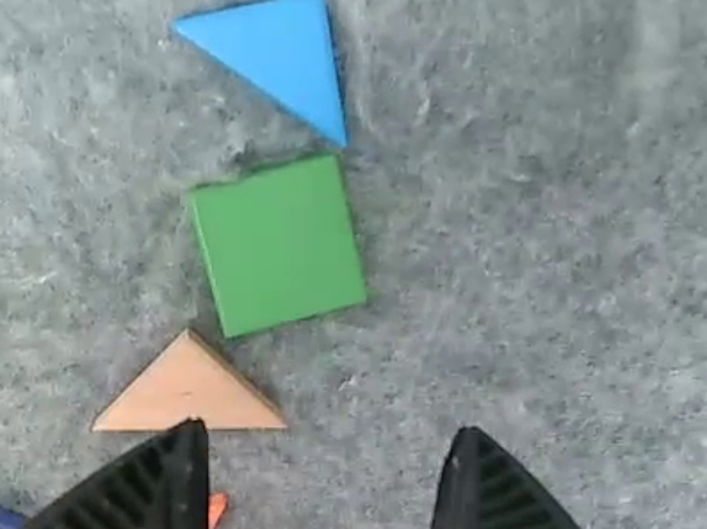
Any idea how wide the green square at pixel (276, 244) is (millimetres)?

35

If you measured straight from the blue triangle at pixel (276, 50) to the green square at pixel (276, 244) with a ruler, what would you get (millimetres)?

44

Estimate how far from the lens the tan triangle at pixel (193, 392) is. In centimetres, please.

20.3

